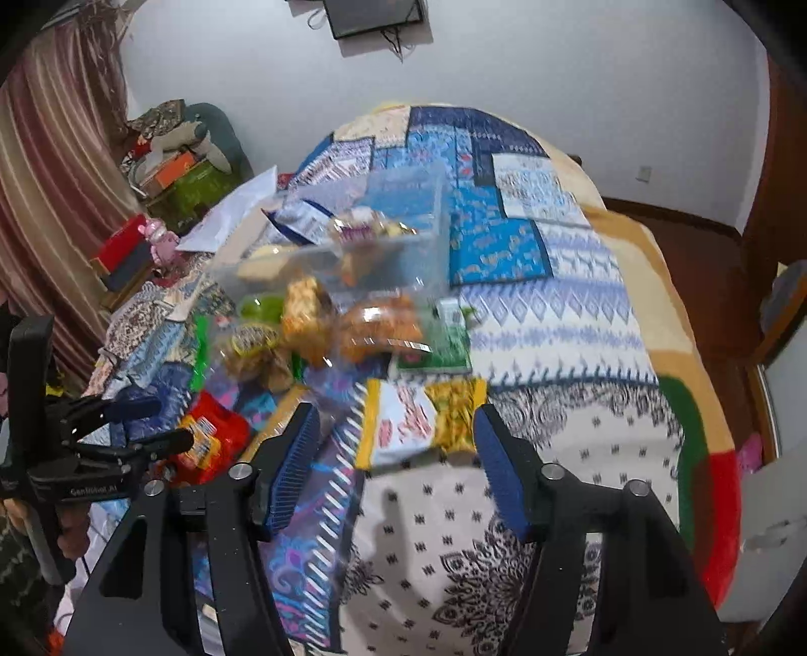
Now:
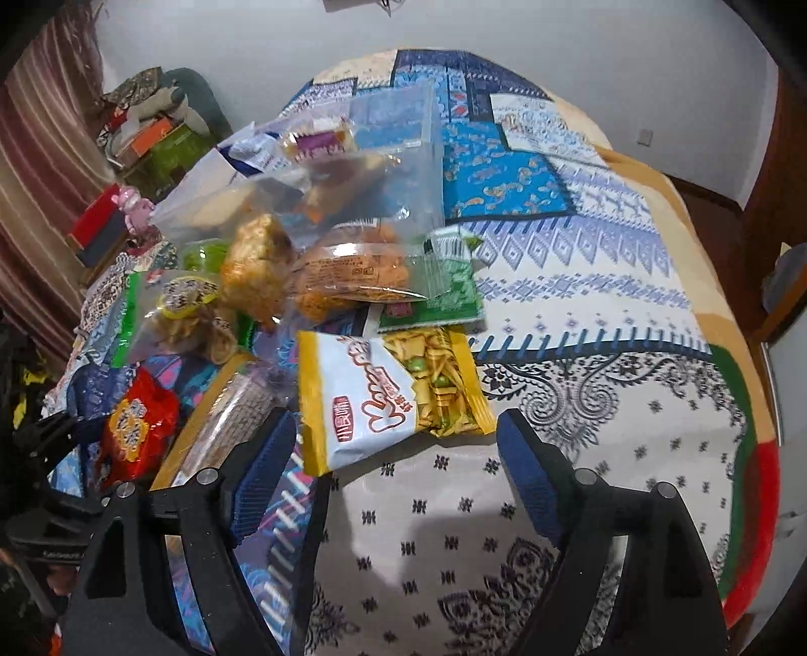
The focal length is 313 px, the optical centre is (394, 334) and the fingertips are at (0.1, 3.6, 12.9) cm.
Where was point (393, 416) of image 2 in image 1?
[417, 435]
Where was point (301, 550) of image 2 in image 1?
[343, 522]
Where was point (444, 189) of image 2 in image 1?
[450, 257]
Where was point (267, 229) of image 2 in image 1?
[314, 291]
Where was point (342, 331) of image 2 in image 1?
[373, 371]
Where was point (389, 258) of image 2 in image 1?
[408, 320]
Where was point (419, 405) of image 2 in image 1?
[437, 430]
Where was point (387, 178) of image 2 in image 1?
[405, 250]
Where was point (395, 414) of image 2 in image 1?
[419, 434]
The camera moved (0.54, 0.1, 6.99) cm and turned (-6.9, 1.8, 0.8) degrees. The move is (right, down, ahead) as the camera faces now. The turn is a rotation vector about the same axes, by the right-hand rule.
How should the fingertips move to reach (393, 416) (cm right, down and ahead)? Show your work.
In image 1: (417, 435)
Lens distortion: too large to triangulate
Depth ≈ 12.2 cm
Right of the camera = (x − centre x) × depth ÷ focal length = (393 − 394) × 12.2 ÷ 313 = 0.0 cm
Down from the camera = (y − centre y) × depth ÷ focal length = (416 − 334) × 12.2 ÷ 313 = 3.2 cm
From the fingertips = (right, down, depth) − fingertips = (0.0, 3.2, 12.2) − (0.1, 3.6, 12.9) = (-0.1, -0.4, -0.7) cm
Is that point where the fingertips would close? yes
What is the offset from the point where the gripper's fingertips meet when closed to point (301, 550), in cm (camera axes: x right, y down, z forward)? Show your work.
In image 1: (343, 522)
Lens distortion: too large to triangulate
Depth ≈ 11.0 cm
Right of the camera ≈ -4.1 cm
Down from the camera ≈ 9.5 cm
From the fingertips = (right, down, depth) − fingertips = (-4.1, 9.5, 11.0) − (0.1, 3.6, 12.9) = (-4.2, 5.9, -1.9) cm
Is that point where the fingertips would close? no
